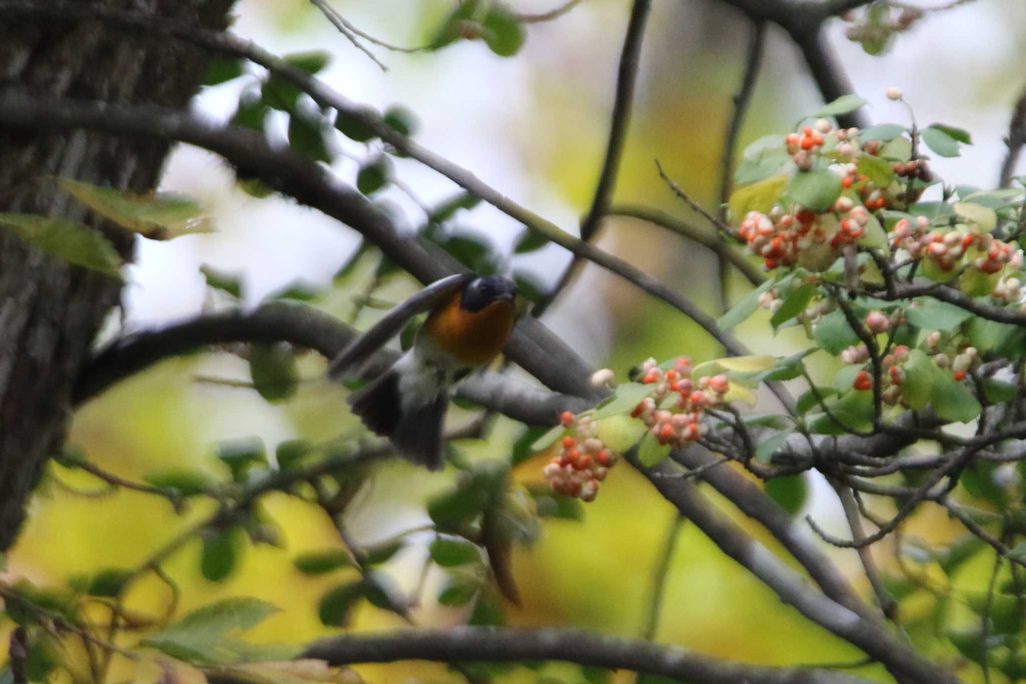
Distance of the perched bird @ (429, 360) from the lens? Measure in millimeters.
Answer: ~692mm.
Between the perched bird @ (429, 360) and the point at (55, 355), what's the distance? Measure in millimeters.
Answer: ~184mm.
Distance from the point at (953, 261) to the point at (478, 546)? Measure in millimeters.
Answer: ~245mm.
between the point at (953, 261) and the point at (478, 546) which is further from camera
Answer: The point at (478, 546).
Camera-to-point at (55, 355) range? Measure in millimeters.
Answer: ~560mm.
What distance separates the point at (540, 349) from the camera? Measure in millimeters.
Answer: ~574mm.
